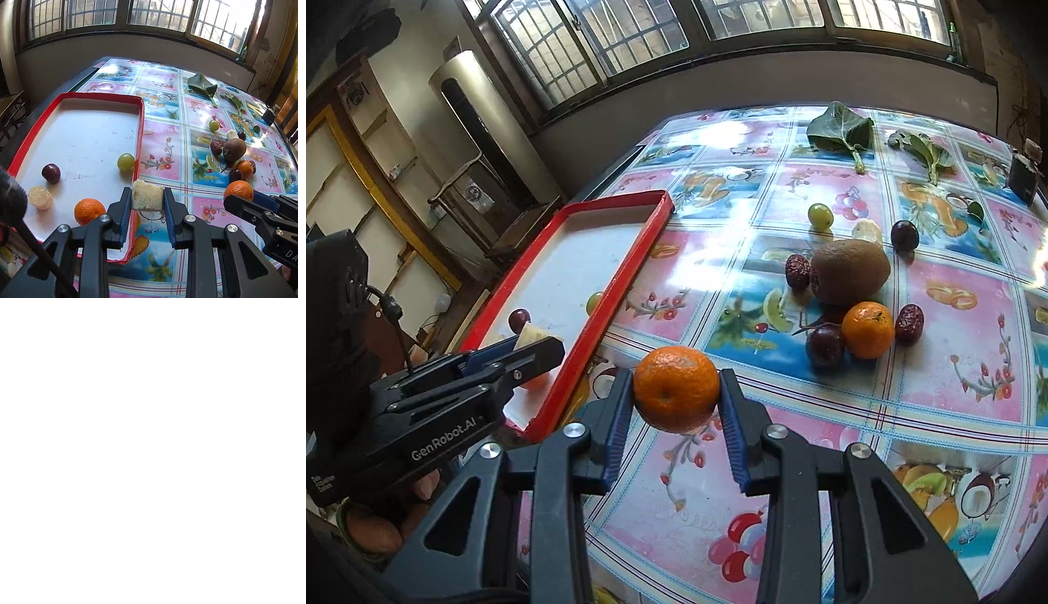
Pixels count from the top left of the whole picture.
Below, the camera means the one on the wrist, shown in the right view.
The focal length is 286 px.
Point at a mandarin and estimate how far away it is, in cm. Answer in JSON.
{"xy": [676, 389], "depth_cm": 10.6}
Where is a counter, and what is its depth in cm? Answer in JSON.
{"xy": [816, 418], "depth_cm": 14.6}
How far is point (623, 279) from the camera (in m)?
0.26
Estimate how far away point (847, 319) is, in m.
0.15
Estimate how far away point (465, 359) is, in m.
0.15
